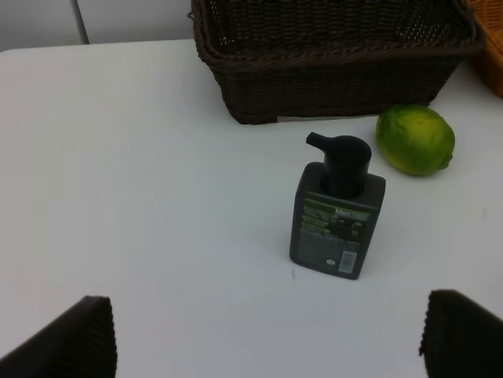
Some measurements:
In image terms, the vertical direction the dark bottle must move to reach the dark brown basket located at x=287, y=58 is up.
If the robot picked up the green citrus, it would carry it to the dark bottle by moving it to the left in the frame.
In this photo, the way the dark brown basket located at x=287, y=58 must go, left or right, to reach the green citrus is right.
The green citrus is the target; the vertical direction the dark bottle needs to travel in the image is up.
